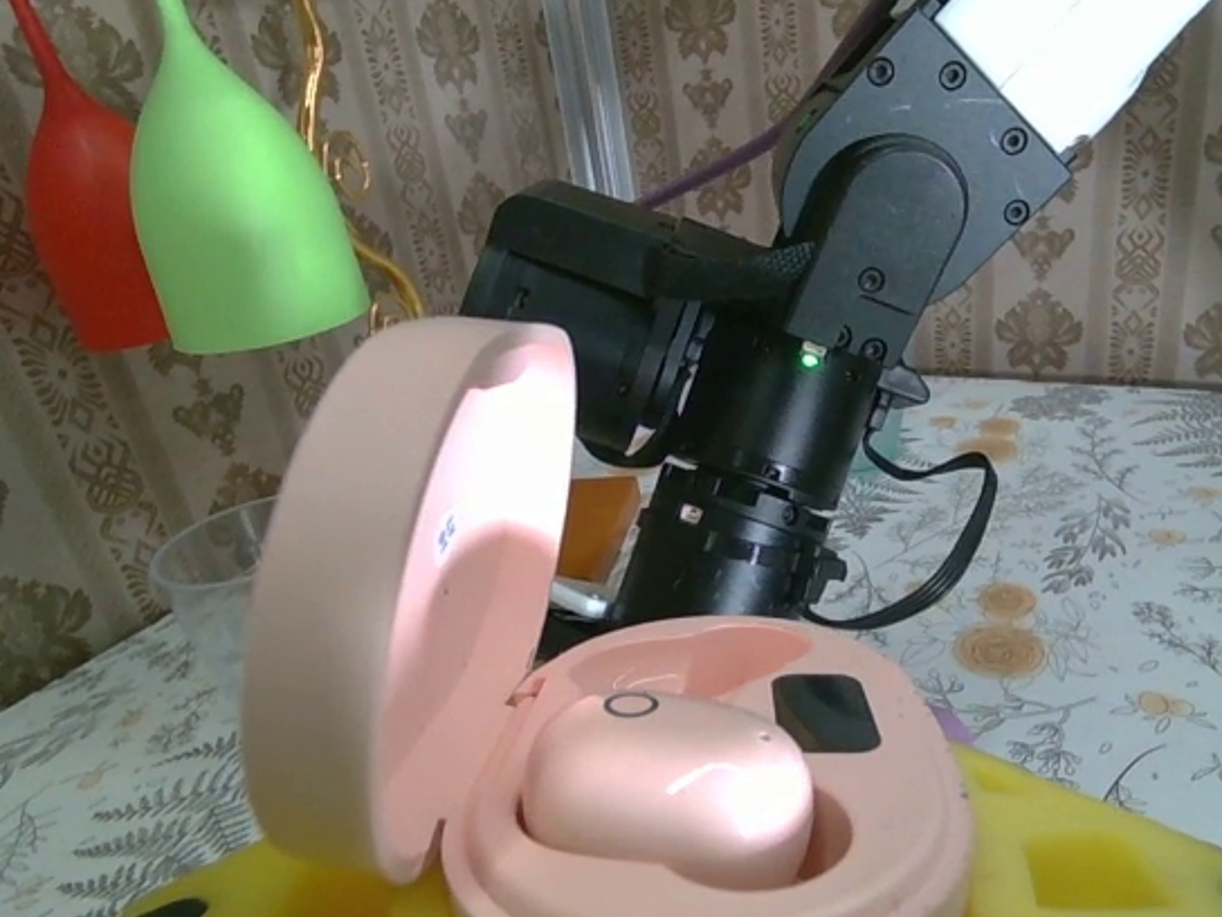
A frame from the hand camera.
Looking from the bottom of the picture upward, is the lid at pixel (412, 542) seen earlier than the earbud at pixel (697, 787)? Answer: no
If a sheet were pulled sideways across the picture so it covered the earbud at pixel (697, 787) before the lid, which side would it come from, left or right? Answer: right
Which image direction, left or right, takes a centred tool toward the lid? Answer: left
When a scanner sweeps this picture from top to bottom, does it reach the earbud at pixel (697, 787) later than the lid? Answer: yes
